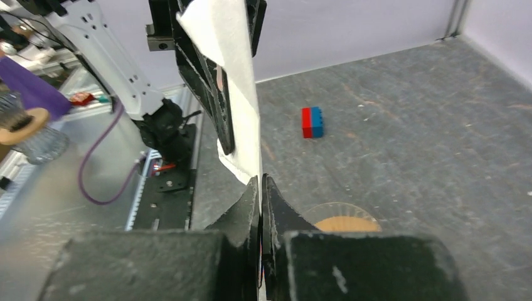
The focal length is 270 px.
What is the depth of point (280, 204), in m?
0.101
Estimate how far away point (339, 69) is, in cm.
72.5
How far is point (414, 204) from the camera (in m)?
0.435
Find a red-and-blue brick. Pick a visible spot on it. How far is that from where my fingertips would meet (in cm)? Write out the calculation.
Where the fingertips would meet: at (261, 182), depth ≈ 15.0 cm
Red-and-blue brick: at (311, 113), depth ≈ 58.3 cm
Forward = object depth - fingertip depth = 58.3 - 15.0 = 43.3 cm
Right of the fingertips ≈ 10.2 cm
Down from the fingertips ≈ -9.9 cm
Distance = √(forward² + right² + down²) = √(43.3² + 10.2² + (-9.9)²) = 45.6 cm
